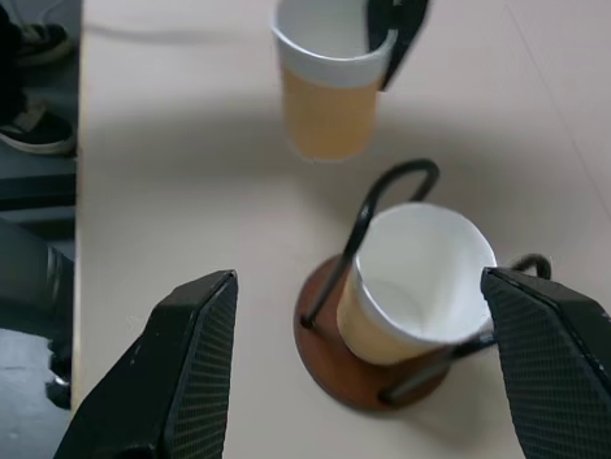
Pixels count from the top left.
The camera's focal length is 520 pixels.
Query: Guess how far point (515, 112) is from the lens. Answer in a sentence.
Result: I'd estimate 436mm.
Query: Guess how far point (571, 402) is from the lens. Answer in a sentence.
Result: I'd estimate 70mm.
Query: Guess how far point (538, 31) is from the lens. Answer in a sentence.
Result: I'd estimate 486mm.
